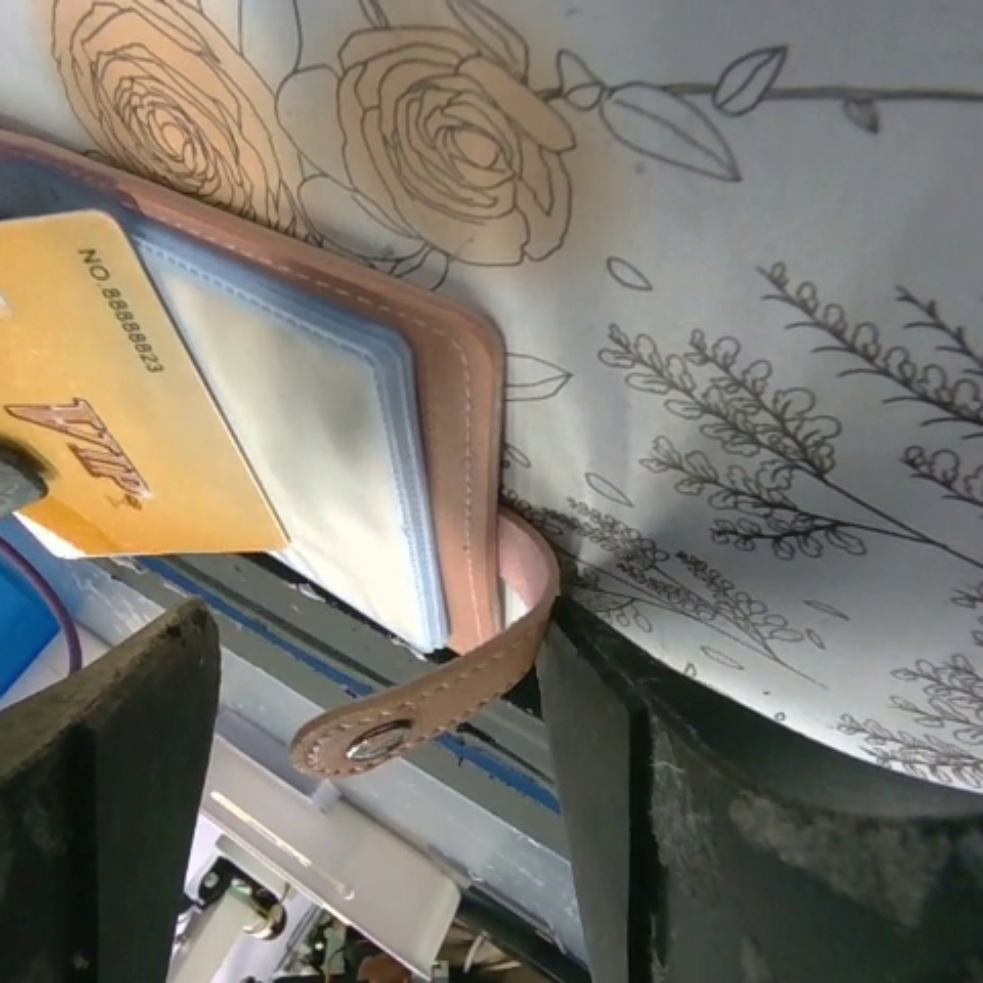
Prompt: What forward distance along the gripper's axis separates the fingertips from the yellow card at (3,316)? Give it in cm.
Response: 2.4

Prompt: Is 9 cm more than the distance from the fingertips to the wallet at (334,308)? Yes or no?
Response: Yes.

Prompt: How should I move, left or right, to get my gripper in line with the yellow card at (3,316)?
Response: left

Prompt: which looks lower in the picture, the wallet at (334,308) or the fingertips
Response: The fingertips.

